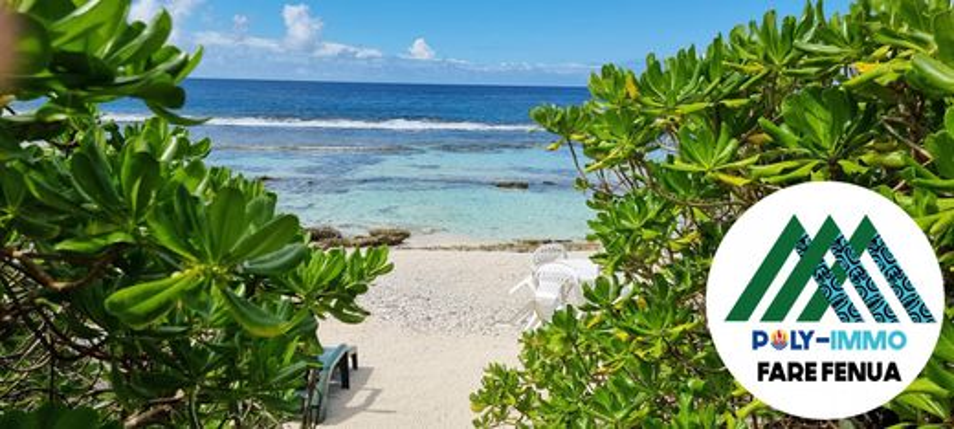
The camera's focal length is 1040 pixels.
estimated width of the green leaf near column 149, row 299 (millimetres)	51
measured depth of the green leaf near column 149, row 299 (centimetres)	139.7
